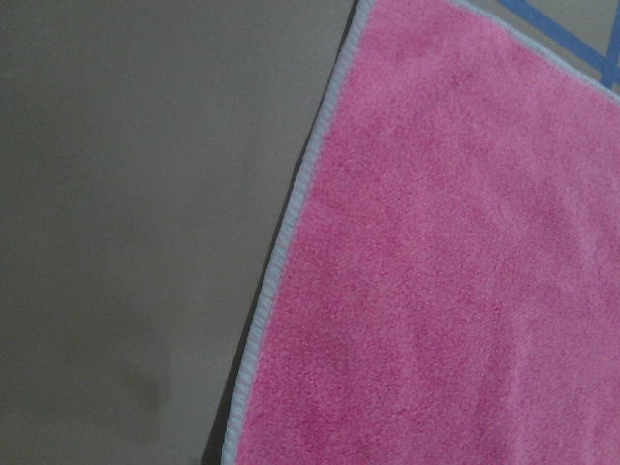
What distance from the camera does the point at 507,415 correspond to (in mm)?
224

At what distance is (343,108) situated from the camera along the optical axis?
0.20m

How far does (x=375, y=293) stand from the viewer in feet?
0.66

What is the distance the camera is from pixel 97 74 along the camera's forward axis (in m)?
0.17

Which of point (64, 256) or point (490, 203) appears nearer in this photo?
point (64, 256)

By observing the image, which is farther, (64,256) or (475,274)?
(475,274)

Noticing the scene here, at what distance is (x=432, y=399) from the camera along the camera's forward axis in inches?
8.28

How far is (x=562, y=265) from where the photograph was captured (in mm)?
242

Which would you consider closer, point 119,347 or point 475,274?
point 119,347

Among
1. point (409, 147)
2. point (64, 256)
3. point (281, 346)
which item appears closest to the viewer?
point (64, 256)

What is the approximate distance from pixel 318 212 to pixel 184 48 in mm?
84

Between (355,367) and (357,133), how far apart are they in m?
0.10

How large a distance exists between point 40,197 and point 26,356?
0.185 ft

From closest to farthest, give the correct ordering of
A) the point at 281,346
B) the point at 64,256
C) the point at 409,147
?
the point at 64,256, the point at 281,346, the point at 409,147

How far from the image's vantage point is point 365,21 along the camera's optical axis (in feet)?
0.66

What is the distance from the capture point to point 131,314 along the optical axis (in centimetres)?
16.9

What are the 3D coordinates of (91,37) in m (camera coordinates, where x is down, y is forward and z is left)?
(-0.072, 0.164, 0.080)

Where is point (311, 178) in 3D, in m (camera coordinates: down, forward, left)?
(-0.024, 0.192, -0.001)

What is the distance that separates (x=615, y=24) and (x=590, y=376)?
20.2cm

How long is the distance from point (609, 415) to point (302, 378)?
188 millimetres

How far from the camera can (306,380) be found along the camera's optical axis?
0.19 metres

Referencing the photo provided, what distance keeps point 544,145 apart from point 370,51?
110 millimetres

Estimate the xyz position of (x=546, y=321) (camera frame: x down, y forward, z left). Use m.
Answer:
(0.046, 0.237, -0.125)
